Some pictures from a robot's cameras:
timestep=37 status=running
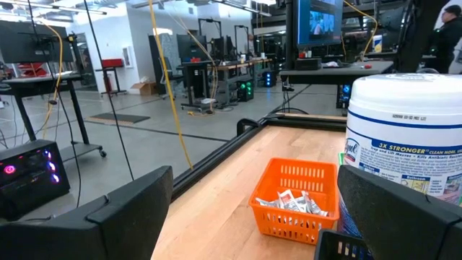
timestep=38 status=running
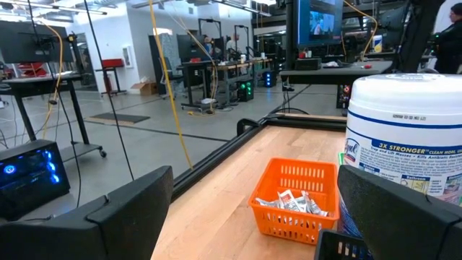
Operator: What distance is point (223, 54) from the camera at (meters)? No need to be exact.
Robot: 4.0m
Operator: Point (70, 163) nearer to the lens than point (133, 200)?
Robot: Nope
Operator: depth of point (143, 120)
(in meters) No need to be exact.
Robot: 3.3m
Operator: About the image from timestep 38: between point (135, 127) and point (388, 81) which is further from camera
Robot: Point (135, 127)
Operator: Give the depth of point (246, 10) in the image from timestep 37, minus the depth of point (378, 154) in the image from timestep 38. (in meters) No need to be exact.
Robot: 4.7m
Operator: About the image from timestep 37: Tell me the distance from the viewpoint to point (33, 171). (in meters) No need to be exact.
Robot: 1.6m
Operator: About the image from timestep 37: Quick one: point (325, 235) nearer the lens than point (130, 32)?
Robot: Yep
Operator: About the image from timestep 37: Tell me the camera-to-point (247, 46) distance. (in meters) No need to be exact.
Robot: 4.8m
